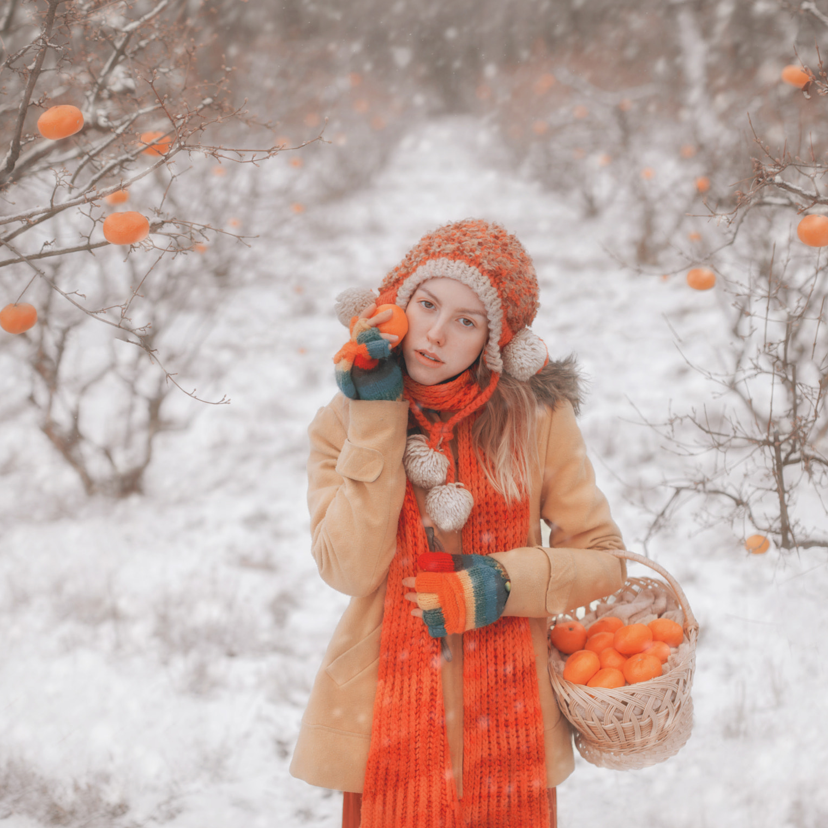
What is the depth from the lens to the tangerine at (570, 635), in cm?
167.6
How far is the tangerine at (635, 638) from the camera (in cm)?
158.5
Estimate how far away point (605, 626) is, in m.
1.698
